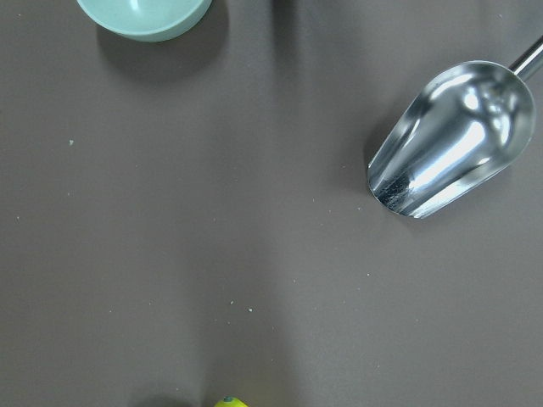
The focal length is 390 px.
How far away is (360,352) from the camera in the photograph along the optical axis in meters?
0.376

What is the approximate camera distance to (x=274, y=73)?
389 millimetres

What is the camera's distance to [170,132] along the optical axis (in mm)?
395

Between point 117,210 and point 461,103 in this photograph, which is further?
point 117,210

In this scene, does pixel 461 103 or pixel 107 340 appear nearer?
pixel 461 103

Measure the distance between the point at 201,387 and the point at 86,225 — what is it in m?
0.200

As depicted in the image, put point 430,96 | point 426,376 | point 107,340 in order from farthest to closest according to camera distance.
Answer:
1. point 107,340
2. point 426,376
3. point 430,96

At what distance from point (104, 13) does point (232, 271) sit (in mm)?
272

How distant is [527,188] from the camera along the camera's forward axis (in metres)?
0.368

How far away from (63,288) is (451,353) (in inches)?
15.26

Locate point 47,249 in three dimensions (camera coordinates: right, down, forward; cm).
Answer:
(-23.1, 4.9, 40.2)

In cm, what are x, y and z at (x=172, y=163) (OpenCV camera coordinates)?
(-10.0, -3.9, 39.4)

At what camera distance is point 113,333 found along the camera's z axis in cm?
39.5

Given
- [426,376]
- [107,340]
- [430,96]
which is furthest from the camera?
[107,340]

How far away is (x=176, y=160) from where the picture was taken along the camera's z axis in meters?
0.394

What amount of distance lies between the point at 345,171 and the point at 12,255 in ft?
1.153

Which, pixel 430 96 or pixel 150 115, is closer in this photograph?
pixel 430 96

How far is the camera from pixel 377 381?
375 millimetres

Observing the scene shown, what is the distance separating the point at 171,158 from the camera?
39.4 cm

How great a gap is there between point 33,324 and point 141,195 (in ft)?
0.571

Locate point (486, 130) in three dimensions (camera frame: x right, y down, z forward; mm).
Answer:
(190, -64, 348)

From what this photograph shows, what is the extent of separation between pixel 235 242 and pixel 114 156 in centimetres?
15.2

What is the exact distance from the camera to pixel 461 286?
14.59 inches
